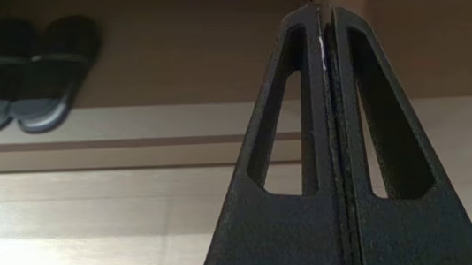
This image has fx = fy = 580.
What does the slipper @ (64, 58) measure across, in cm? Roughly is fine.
10
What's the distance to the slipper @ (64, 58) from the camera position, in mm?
1019
